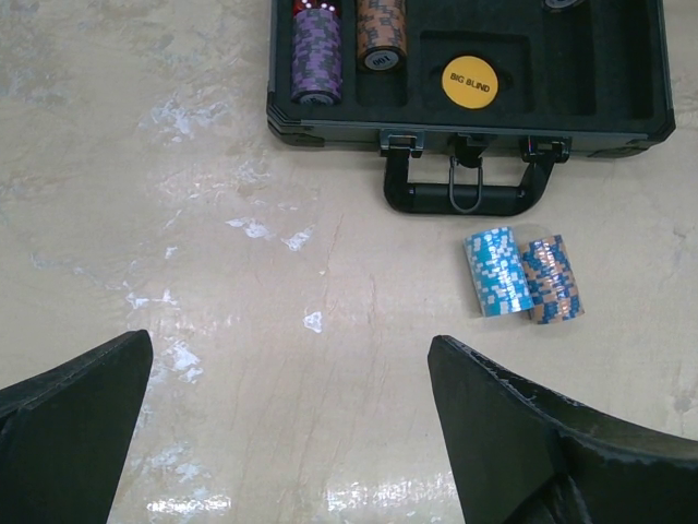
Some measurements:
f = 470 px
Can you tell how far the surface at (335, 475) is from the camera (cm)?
roughly 38 cm

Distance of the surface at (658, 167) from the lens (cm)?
roughly 46 cm

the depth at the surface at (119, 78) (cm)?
roughly 40 cm

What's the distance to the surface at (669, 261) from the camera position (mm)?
roughly 446 mm

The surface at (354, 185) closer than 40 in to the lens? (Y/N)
Y

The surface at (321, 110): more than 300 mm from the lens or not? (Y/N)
Y

